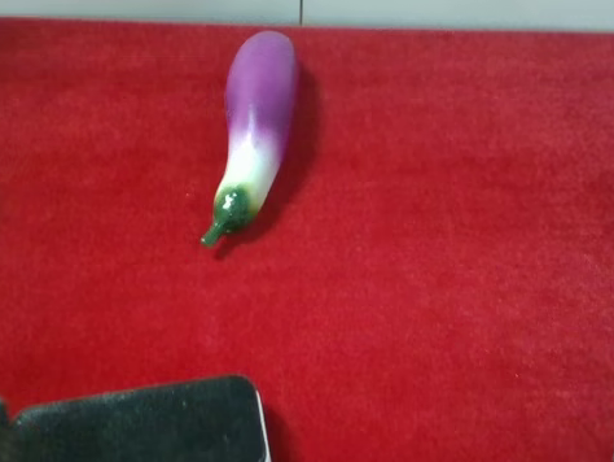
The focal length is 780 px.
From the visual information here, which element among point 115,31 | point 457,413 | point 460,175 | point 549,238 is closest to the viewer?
point 457,413

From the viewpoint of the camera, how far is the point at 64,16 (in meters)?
0.665

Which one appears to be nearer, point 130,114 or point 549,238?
point 549,238

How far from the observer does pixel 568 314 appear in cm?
47.5

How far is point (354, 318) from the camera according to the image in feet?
1.536

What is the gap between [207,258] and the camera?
0.494m

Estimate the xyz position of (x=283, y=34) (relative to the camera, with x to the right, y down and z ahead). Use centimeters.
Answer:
(-2.0, -16.1, 64.5)

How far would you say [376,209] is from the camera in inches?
20.64

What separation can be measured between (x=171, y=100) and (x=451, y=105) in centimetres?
21.0

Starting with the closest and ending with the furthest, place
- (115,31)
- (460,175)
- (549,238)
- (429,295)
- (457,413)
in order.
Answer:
(457,413) < (429,295) < (549,238) < (460,175) < (115,31)

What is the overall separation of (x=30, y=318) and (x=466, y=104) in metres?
0.346

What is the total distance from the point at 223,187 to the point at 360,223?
9.4cm

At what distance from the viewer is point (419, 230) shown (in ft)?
1.686

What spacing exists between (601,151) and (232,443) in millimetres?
345

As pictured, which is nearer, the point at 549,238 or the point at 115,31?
the point at 549,238

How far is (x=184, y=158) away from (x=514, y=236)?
9.09 inches

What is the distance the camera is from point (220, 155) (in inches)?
21.75

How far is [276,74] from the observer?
547 mm

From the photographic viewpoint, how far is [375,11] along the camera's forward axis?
2.188 ft

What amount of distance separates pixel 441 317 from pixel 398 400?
63 millimetres

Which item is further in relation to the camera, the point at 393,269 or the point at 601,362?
the point at 393,269

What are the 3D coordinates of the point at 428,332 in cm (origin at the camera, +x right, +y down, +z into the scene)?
(7.2, 6.0, 46.4)

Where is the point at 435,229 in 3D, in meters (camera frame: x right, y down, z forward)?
(0.085, -0.001, 0.515)
